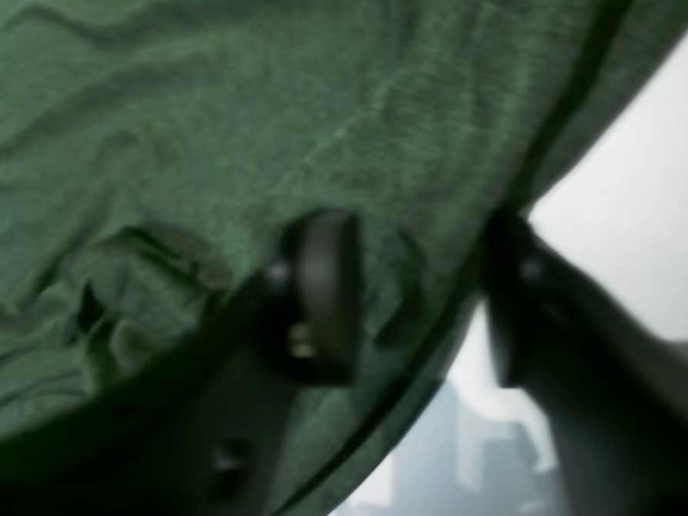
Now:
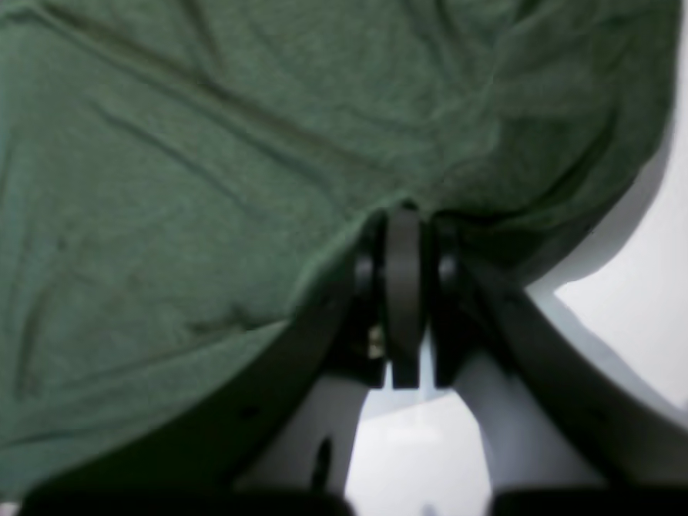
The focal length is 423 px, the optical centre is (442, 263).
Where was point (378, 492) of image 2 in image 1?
out of view
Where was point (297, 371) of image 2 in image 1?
on the gripper
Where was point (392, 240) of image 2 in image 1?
on the gripper
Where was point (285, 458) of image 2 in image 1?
on the gripper
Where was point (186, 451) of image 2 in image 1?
on the gripper
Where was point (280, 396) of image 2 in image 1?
on the gripper
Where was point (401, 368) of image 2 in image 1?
on the gripper
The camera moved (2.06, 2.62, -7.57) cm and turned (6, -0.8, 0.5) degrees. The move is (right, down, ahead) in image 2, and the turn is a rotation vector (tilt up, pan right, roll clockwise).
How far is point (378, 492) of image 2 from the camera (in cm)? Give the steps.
In image 1: out of view, so can't triangulate
Estimated depth ≈ 21.1 cm
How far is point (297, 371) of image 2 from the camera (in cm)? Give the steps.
In image 1: it moves with the camera, so can't triangulate
Estimated depth ≈ 6.7 cm
